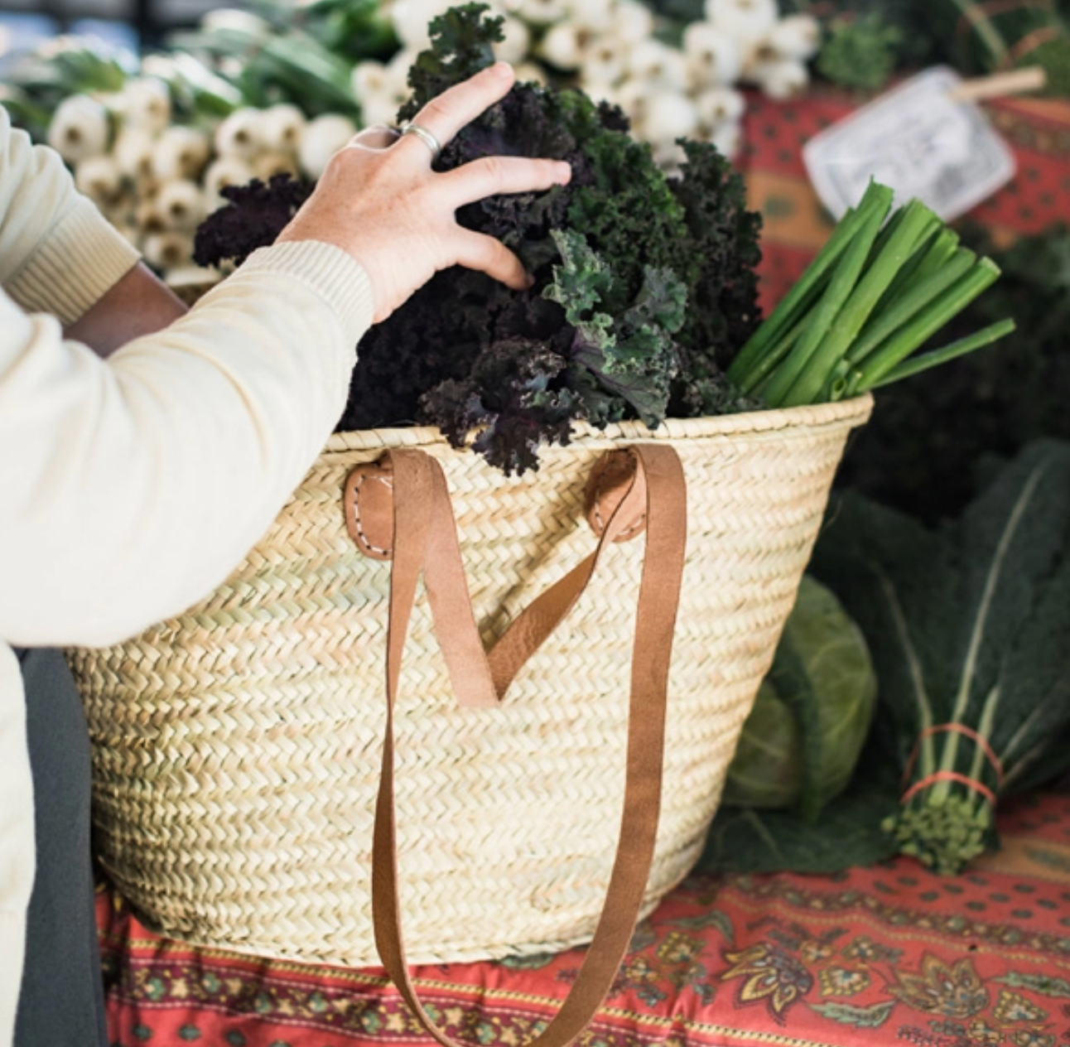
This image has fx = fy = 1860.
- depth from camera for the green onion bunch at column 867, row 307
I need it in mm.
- 1143 mm
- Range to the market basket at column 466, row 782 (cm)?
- 108.8 cm
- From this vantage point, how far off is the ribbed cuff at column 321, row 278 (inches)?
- 36.3 in
